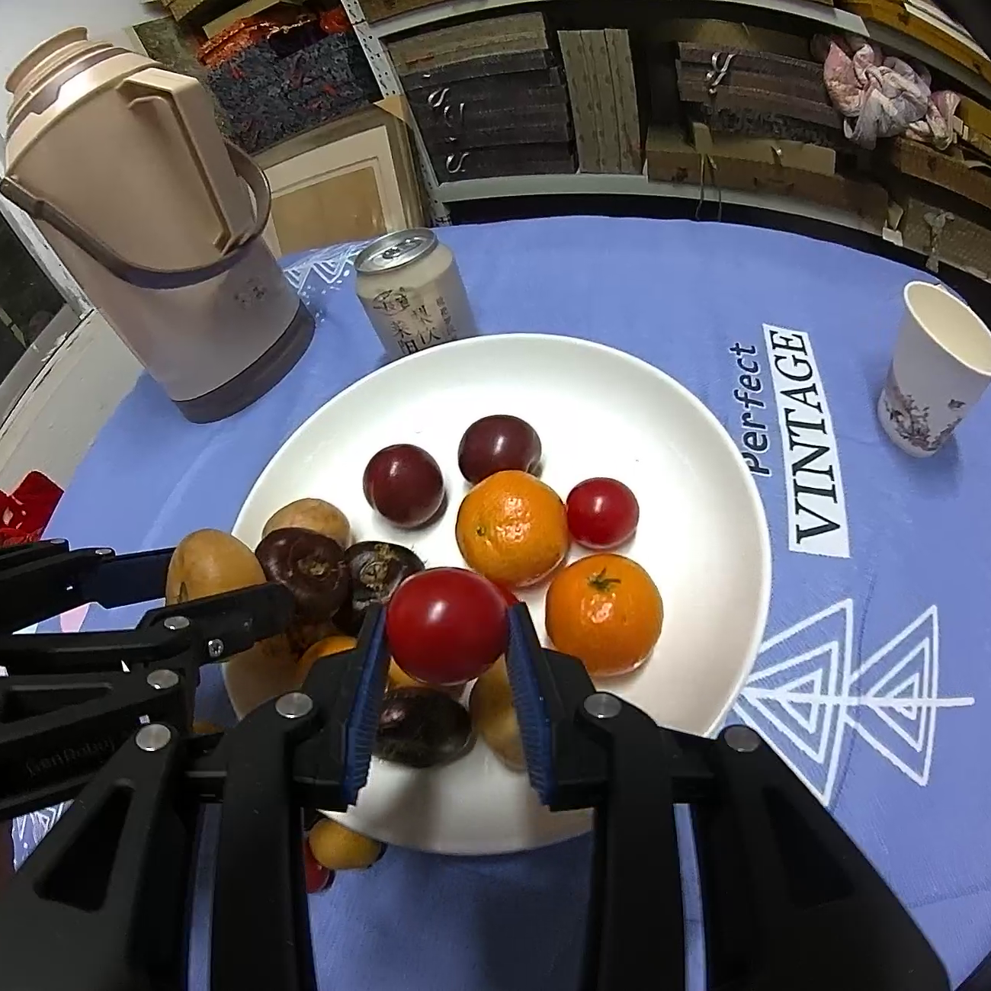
Horizontal move in the image needed to bring the red tomato at (446, 617) to the beige thermos jug at (120, 163): left.
The white oval plate at (603, 411) is placed, relative to the red tomato at (446, 617), to the right in this shot.
Since the dark purple fruit at (501, 442) won't move, the beige thermos jug at (120, 163) must go to the right in the image to meet it.
Sliding the beige thermos jug at (120, 163) over to the white oval plate at (603, 411) would move it in the image in this vertical direction: down.
Vertical direction in the photo, the beige thermos jug at (120, 163) to the dark purple fruit at (501, 442): down.
In this shot, the vertical image direction of the red tomato at (446, 617) with respect to the beige thermos jug at (120, 163) is down.
